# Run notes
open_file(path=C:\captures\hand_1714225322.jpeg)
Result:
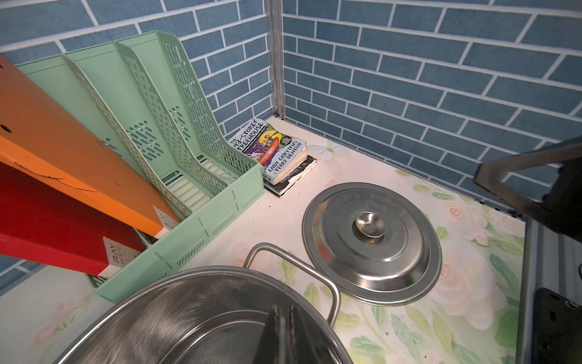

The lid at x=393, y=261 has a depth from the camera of 36.6 centimeters.
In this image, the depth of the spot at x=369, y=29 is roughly 45.9 centimeters.
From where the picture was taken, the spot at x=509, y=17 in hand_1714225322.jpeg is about 33.6 centimeters away.
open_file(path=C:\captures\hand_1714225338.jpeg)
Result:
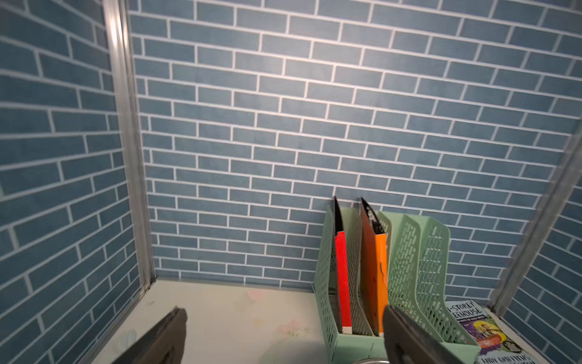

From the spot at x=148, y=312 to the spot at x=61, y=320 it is 16.8 centimeters.
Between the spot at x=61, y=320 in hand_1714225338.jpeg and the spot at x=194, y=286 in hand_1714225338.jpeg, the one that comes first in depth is the spot at x=61, y=320 in hand_1714225338.jpeg.
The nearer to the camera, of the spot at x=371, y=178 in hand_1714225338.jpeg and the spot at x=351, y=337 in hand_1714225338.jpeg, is the spot at x=351, y=337 in hand_1714225338.jpeg.
